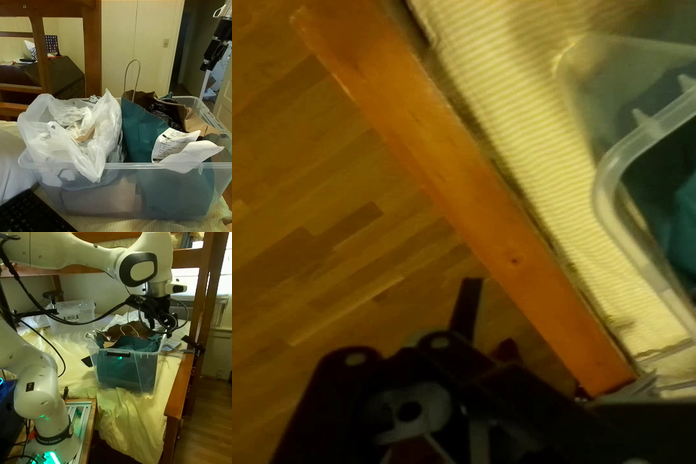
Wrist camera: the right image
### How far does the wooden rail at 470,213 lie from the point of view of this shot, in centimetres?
45.9 cm

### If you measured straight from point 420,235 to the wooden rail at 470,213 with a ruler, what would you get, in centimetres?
116.5 cm

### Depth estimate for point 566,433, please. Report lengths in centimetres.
7.7 cm

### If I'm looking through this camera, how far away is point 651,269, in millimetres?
273 mm

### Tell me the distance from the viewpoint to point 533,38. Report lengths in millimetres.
465 mm

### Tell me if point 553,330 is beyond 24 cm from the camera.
yep

